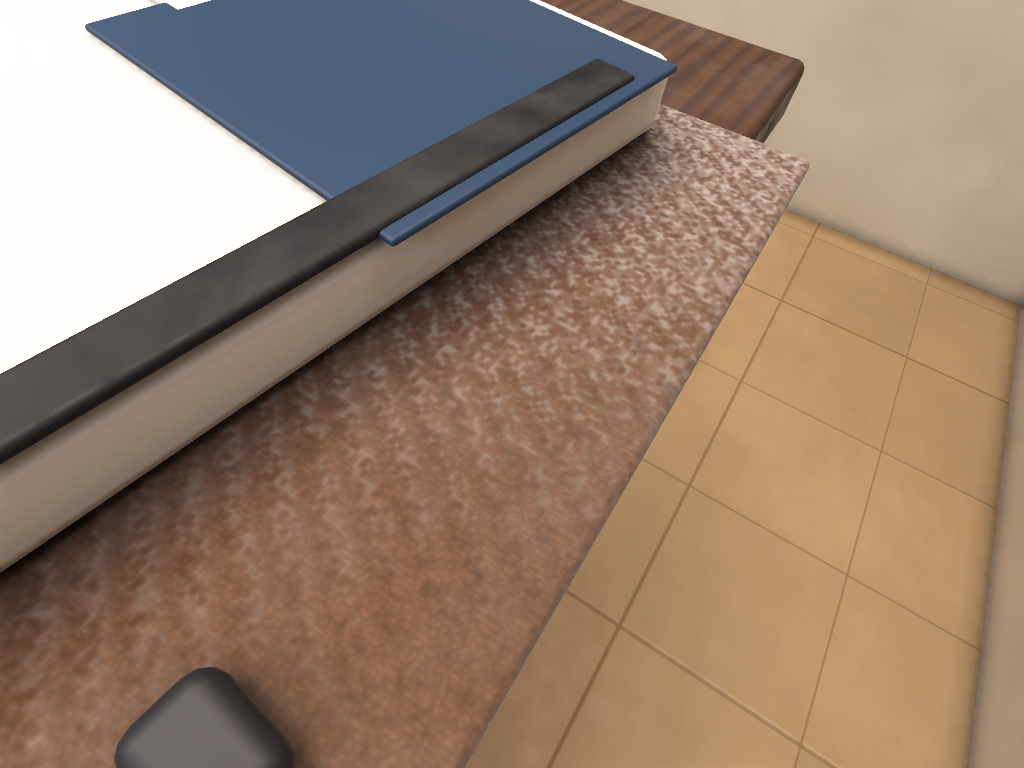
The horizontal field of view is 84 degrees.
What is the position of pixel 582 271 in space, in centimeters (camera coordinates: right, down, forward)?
(3.4, -5.4, 27.2)

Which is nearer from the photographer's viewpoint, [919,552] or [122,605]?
[122,605]

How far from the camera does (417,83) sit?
26.7 cm

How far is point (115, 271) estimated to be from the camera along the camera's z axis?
0.19 meters

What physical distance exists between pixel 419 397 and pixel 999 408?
1502mm

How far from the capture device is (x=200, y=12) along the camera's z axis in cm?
29.2

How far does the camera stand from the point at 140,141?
231mm

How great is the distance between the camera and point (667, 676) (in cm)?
87.9

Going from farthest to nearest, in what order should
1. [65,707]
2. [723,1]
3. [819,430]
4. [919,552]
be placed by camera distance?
[723,1] > [819,430] > [919,552] > [65,707]

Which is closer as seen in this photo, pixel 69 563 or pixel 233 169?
pixel 69 563

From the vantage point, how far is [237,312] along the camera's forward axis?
177 mm

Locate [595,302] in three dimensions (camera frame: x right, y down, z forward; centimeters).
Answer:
(3.8, -3.7, 26.1)

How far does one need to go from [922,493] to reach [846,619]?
0.34 meters

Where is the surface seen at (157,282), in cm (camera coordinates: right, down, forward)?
(-11.7, -3.3, 18.8)

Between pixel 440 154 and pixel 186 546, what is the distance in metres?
0.17

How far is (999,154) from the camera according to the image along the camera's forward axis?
4.169 feet

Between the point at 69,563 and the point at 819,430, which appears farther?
the point at 819,430

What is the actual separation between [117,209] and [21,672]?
0.498 ft

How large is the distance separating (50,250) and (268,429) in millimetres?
92

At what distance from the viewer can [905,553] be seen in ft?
3.37

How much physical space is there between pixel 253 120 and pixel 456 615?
21.3cm

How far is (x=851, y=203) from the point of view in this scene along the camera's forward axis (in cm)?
150.7

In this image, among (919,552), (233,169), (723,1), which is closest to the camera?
(233,169)
